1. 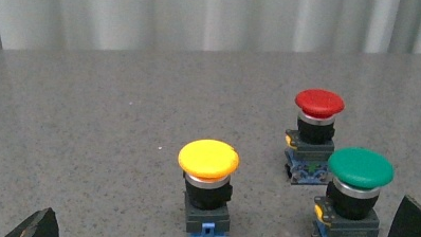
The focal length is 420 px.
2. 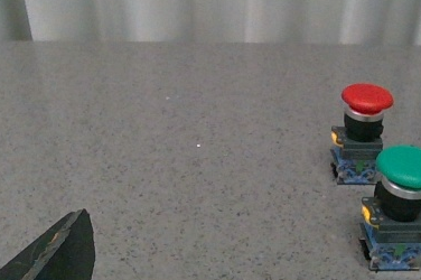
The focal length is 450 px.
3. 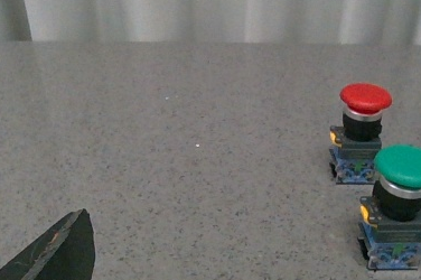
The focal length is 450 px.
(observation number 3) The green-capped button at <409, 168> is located 7 in from the end effector's fingertips.
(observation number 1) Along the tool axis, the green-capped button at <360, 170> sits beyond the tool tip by 5 in.
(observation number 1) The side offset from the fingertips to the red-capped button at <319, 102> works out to 4 in right.
